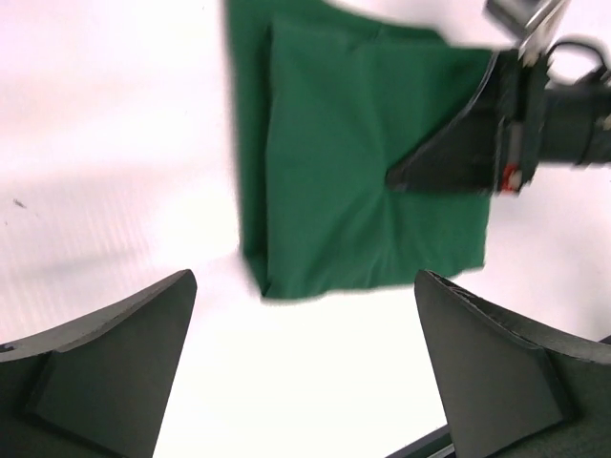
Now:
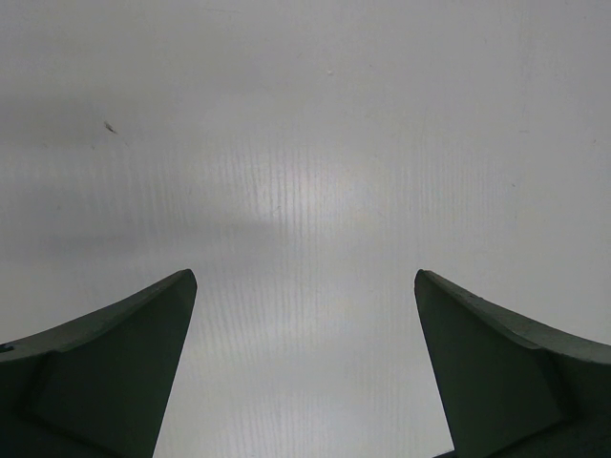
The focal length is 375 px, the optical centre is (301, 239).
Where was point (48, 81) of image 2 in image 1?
out of view
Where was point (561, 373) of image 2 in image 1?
on the gripper
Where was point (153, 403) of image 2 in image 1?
on the gripper
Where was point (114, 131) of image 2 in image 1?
[23, 206]
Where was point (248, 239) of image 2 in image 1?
hidden
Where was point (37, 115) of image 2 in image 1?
out of view
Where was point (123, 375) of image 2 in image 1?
on the gripper
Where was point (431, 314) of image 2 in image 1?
on the gripper
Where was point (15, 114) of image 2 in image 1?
out of view
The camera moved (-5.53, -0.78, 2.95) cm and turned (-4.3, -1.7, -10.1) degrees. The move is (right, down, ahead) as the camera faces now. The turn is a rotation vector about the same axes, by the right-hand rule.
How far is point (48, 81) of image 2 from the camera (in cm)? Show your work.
Same point in image 1: out of view, so can't triangulate
Estimated depth: about 18.8 cm
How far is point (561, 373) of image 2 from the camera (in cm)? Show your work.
Same point in image 1: it moves with the camera, so can't triangulate
Estimated depth: about 6.3 cm
